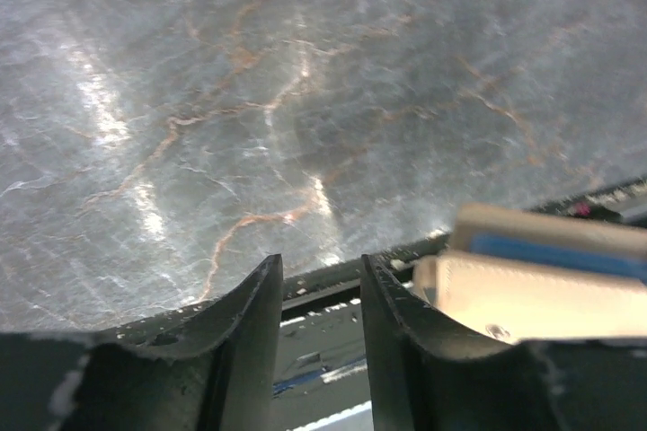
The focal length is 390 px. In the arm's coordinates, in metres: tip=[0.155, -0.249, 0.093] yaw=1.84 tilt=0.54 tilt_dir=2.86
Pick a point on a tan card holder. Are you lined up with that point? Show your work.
Tan card holder: at (519, 298)
Where the gripper would land: (276, 189)
Offset right in the image ≈ 0.057 m
Offset up in the image ≈ 0.001 m
Image right, in the arm's axes = (cos(yaw), sin(yaw)) = (cos(1.84), sin(1.84)) = (-0.266, 0.964)
Image up, in the arm's axes = (-sin(yaw), cos(yaw)) = (-0.964, -0.266)
Move = offset right × image right + offset up × image up = 0.057 × (-0.266, 0.964) + 0.001 × (-0.964, -0.266) = (-0.016, 0.055) m
New position = tip + move = (0.155, -0.249) + (-0.016, 0.055) = (0.139, -0.194) m
Length of the move = √((-0.016)² + 0.055²) = 0.057 m
Lined up (within 0.02 m)? 0.057 ≥ 0.02, so no
